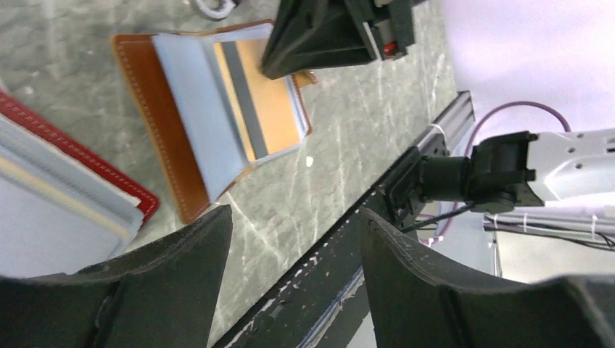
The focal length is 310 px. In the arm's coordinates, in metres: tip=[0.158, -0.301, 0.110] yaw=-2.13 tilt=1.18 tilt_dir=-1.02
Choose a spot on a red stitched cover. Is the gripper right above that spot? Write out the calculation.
Red stitched cover: at (32, 119)
Where the gripper would land: (194, 208)
Error right in the image ~ -0.089 m
Error up in the image ~ 0.043 m
Image right, in the arm's axes = (cos(yaw), sin(yaw)) = (cos(-2.13), sin(-2.13)) = (-0.531, -0.848)
Image up, in the arm's axes = (-sin(yaw), cos(yaw)) = (0.848, -0.531)
Move = error right * image right + error up * image up = -0.089 * (-0.531, -0.848) + 0.043 * (0.848, -0.531) = (0.084, 0.053) m
Goal = tip + move = (0.158, -0.301) + (0.084, 0.053) = (0.242, -0.248) m
Distance to move = sqrt(0.084**2 + 0.053**2) = 0.099 m
Lined up (within 0.02 m)? 0.099 >= 0.02, so no
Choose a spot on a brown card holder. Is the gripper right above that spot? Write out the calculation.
Brown card holder: at (133, 45)
Where the gripper would land: (194, 208)
Error right in the image ~ -0.053 m
Error up in the image ~ 0.087 m
Image right, in the arm's axes = (cos(yaw), sin(yaw)) = (cos(-2.13), sin(-2.13)) = (-0.531, -0.848)
Image up, in the arm's axes = (-sin(yaw), cos(yaw)) = (0.848, -0.531)
Move = error right * image right + error up * image up = -0.053 * (-0.531, -0.848) + 0.087 * (0.848, -0.531) = (0.102, -0.001) m
Goal = tip + move = (0.158, -0.301) + (0.102, -0.001) = (0.260, -0.302) m
Distance to move = sqrt(0.102**2 + (-0.001)**2) = 0.102 m
Lined up (within 0.02 m)? 0.102 >= 0.02, so no
